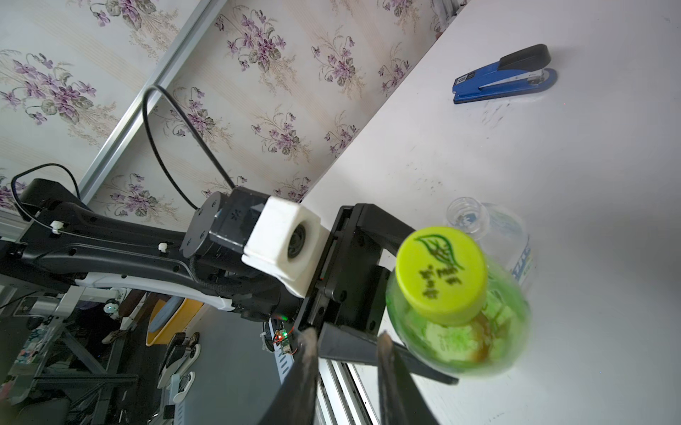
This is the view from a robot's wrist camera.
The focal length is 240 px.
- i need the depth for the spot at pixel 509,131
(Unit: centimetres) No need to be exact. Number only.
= 39
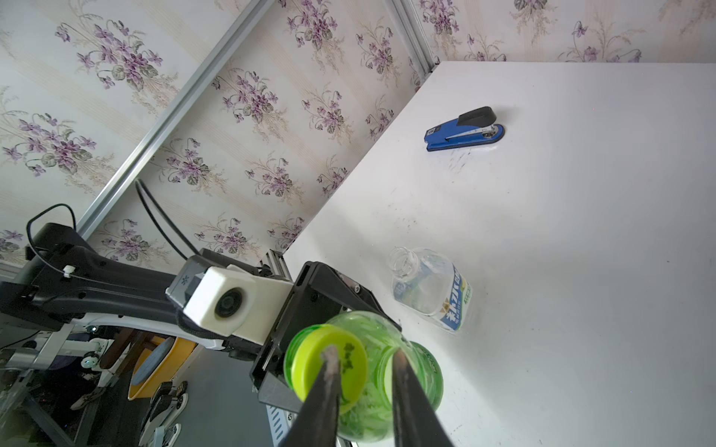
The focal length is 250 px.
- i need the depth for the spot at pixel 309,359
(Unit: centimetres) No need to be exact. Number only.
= 10
